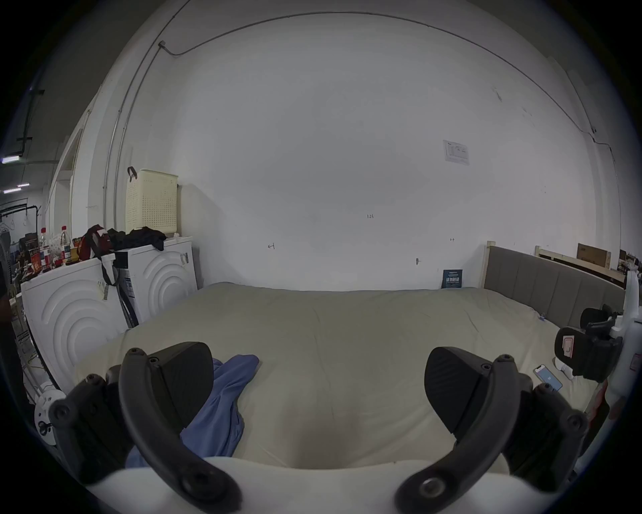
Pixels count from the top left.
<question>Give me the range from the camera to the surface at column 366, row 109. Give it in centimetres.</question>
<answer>100.4</answer>
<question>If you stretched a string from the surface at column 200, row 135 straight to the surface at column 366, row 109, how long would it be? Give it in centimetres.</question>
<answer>129.0</answer>
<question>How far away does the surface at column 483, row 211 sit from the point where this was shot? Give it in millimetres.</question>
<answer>1051</answer>
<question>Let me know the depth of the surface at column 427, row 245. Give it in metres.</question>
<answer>1.143</answer>
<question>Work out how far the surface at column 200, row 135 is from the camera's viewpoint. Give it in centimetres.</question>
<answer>111.5</answer>
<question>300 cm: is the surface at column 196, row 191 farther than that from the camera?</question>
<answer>no</answer>
